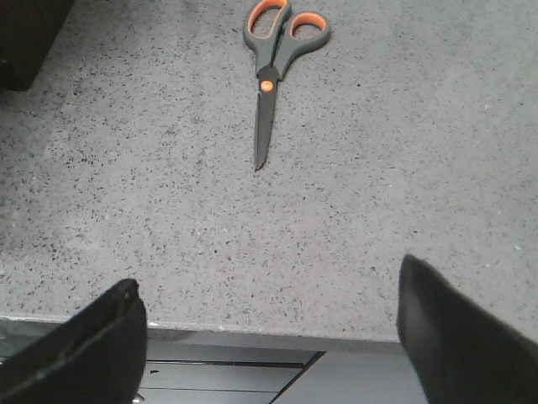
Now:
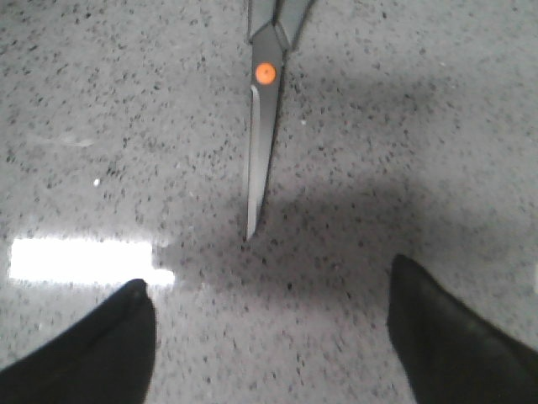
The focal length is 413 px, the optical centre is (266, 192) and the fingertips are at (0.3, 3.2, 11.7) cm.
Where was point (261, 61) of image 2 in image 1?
[264, 80]
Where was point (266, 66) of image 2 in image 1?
[267, 81]
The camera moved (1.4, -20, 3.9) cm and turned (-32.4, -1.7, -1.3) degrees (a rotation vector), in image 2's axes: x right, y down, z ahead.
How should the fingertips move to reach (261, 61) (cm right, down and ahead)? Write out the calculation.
Match in image 1: (264, 80)
Lens distortion: small
With the camera's turn undone = (264, 80) rotated by (32.4, 1.7, 1.3) degrees = (286, -260)
Disparity in y = -260 - 61 = -321 px
Pixels from centre = -260 - 192 = -452 px
Depth = (focal length * move down - pixels from centre * move ahead) / disparity = (413 * (-20) - (-452) * 3.9) / (-321) = (-8260 - (-1762.8)) / (-321) = -6497.2 / (-321) = 20.2 cm
Right of the camera = (x - centre x) * depth / focal length = (261 - 266) * 20.2 / 413 = -0.2 cm
Down from the camera = (y - centre y) * depth / focal length = (61 - 192) * 20.2 / 413 = -6.4 cm
Offset = (right, down, depth) - fingertips = (-0.2, -6.4, 20.2) - (0.3, 3.2, 11.7) = (-0.5, -9.6, 8.5) cm
Would closing now pinch that exact spot? no
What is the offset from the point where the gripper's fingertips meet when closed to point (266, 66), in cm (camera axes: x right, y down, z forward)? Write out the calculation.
Match in image 1: (267, 81)
Lens distortion: small
With the camera's turn undone = (267, 81) rotated by (32.4, 1.7, 1.3) degrees = (290, -258)
Disparity in y = -258 - 66 = -324 px
Pixels from centre = -258 - 192 = -450 px
Depth = (focal length * move down - pixels from centre * move ahead) / disparity = (413 * (-20) - (-450) * 3.9) / (-324) = (-8260 - (-1755)) / (-324) = -6505 / (-324) = 20.1 cm
Right of the camera = (x - centre x) * depth / focal length = (266 - 266) * 20.1 / 413 = 0.0 cm
Down from the camera = (y - centre y) * depth / focal length = (66 - 192) * 20.1 / 413 = -6.1 cm
Offset = (right, down, depth) - fingertips = (0.0, -6.1, 20.1) - (0.3, 3.2, 11.7) = (-0.3, -9.3, 8.4) cm
Would closing now pinch that exact spot? no
